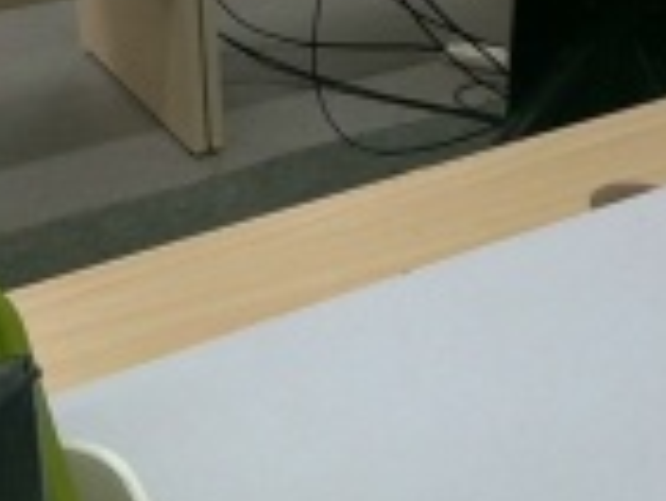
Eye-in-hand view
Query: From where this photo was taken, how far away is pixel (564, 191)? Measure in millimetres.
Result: 530 mm
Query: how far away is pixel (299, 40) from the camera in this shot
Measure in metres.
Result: 2.230 m
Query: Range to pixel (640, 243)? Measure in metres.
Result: 0.455 m
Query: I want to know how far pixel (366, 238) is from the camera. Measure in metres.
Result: 0.495 m
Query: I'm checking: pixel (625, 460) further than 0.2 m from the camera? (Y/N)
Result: Y
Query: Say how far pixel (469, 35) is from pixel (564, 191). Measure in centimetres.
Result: 173.2 cm
